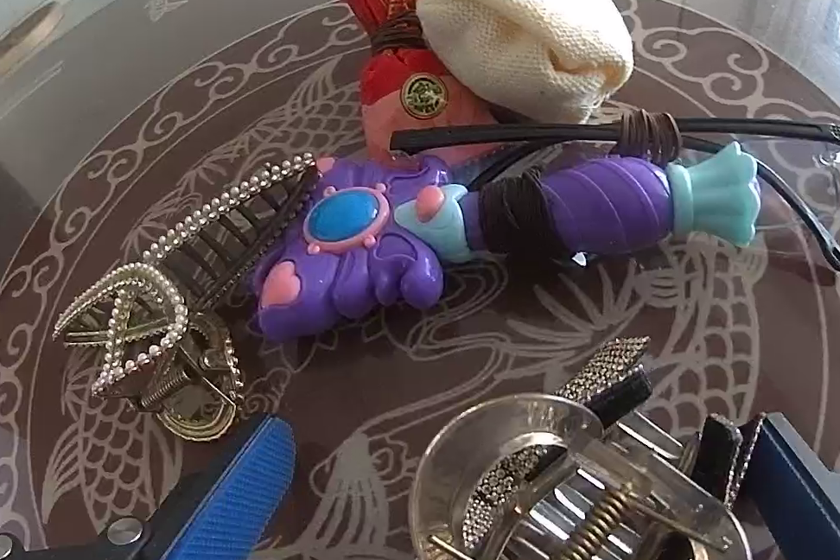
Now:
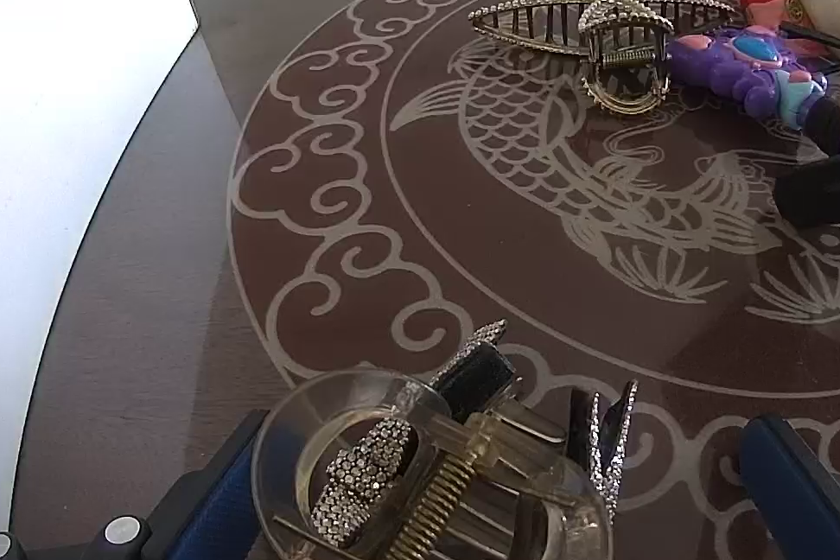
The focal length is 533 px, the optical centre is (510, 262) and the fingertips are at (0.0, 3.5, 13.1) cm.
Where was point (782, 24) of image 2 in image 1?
[397, 137]
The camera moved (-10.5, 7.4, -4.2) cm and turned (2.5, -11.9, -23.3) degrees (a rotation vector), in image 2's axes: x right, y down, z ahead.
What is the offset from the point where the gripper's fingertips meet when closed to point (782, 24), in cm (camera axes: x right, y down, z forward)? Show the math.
Match in image 1: (397, 137)
Lens distortion: too large to triangulate
Depth by eye ≈ 20.0 cm
Right of the camera ≈ 12.3 cm
Down from the camera ≈ -10.7 cm
Offset = (right, down, depth) − fingertips = (12.3, -10.7, 20.0) − (0.0, 3.5, 13.1) = (12.3, -14.2, 6.9) cm
If I closed now, would that point be between the fingertips? no
